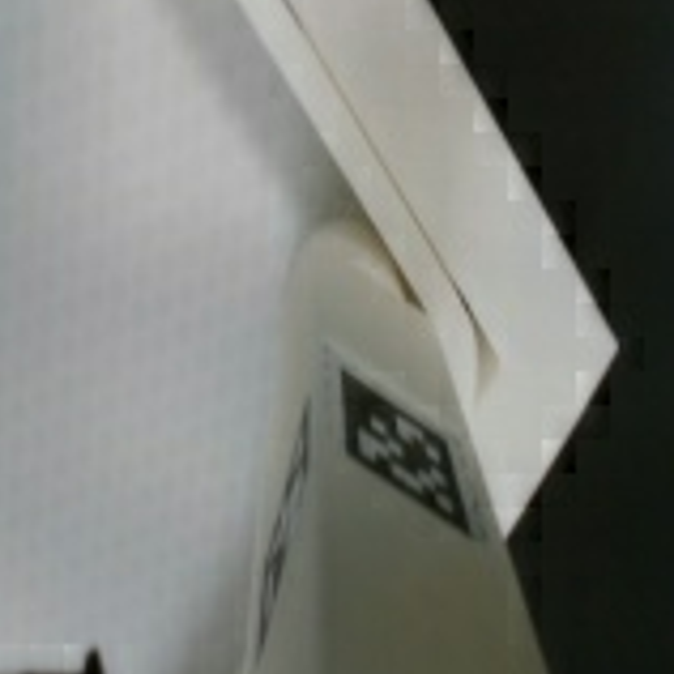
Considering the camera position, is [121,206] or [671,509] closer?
[121,206]

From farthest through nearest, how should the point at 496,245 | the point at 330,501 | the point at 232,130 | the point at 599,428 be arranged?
the point at 599,428 > the point at 232,130 > the point at 496,245 > the point at 330,501

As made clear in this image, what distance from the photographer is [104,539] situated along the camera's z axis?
7.63 inches

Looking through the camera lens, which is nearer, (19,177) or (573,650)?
(19,177)

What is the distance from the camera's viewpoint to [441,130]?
0.492 ft

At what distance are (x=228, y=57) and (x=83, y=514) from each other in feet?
0.275

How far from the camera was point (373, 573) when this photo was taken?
0.079 m

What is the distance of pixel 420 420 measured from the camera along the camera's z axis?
0.117 meters

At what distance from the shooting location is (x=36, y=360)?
0.184m

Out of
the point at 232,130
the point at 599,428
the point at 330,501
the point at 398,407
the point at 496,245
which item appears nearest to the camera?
the point at 330,501

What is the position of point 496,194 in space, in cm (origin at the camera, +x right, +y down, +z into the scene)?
(3.6, -1.8, 15.3)

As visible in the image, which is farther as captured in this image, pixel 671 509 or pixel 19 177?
pixel 671 509

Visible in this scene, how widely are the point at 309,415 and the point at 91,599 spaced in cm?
12.0

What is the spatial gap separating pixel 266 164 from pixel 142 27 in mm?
36

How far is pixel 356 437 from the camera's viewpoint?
101mm

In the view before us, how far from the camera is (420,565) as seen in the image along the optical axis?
3.35 inches

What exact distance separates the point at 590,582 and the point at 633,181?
0.227 feet

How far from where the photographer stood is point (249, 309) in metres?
0.184

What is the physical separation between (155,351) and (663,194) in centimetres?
14.1

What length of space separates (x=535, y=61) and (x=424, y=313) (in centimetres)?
5.2

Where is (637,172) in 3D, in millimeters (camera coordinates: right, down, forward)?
(81, -25, 183)

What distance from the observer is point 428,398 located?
0.125 metres

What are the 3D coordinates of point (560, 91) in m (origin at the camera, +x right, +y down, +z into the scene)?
(0.059, -0.036, 0.178)
